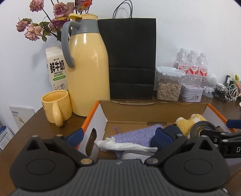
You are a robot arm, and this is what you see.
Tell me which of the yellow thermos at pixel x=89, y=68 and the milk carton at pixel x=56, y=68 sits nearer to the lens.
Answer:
The yellow thermos.
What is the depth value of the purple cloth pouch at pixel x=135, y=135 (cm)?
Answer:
About 25.7 cm.
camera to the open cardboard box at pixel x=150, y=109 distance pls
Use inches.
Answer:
About 11.4 in.
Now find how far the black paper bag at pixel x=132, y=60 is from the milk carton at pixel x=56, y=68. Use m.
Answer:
About 0.294 m.
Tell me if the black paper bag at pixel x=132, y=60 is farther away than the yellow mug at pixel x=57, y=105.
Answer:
Yes.
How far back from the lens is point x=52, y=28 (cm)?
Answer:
About 33.7 cm.
